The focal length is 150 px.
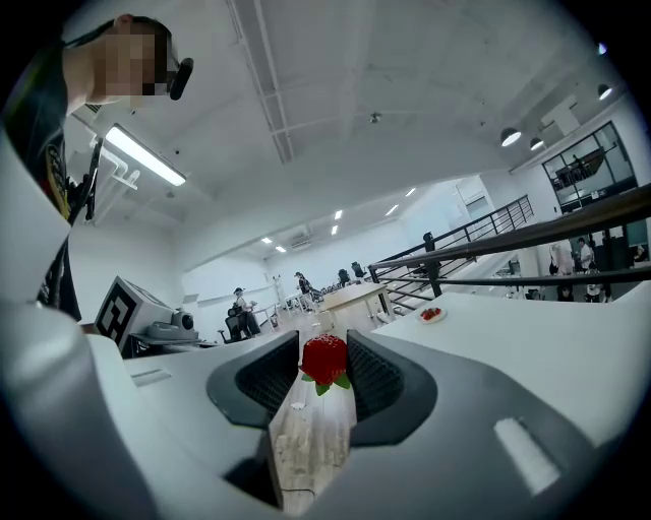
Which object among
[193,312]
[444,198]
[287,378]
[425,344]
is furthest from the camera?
[444,198]

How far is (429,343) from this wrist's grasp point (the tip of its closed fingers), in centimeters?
61.3

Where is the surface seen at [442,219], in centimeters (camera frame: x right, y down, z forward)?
(455.7, -147.7, 491.2)

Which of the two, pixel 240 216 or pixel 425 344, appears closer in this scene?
pixel 425 344

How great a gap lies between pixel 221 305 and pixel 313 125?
14.875ft

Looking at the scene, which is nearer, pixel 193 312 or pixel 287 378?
pixel 287 378

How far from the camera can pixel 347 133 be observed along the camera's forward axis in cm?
252.1

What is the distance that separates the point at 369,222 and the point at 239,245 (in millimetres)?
4434

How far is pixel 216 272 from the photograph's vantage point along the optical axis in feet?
12.21

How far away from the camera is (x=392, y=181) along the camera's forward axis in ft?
9.03

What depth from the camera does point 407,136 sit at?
2.68 m

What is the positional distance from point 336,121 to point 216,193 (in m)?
2.69

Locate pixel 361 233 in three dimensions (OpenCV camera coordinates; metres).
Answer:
(1.369, -0.920, 5.415)

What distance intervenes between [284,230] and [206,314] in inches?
103.65

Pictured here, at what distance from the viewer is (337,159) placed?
2.68m

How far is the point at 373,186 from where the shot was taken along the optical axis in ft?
9.02

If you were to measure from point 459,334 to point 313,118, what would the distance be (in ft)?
9.86

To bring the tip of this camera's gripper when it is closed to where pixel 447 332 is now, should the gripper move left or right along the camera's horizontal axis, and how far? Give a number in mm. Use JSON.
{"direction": "right", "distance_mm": 494}

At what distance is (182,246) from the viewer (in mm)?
2590

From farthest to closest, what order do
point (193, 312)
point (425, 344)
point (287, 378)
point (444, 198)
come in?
1. point (444, 198)
2. point (193, 312)
3. point (425, 344)
4. point (287, 378)

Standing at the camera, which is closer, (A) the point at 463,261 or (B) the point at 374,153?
(B) the point at 374,153

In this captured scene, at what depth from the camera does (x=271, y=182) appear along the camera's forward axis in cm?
264.1

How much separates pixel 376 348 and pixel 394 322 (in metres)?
0.85

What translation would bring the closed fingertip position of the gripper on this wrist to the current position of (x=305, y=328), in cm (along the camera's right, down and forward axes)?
(-46.3, 177.4, 365.5)

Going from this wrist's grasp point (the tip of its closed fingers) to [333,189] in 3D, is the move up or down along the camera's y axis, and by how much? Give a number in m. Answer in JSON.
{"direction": "up", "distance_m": 1.344}

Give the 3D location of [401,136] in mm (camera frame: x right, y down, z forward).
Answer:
(1732, -2730, 2676)

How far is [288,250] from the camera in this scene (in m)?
5.35
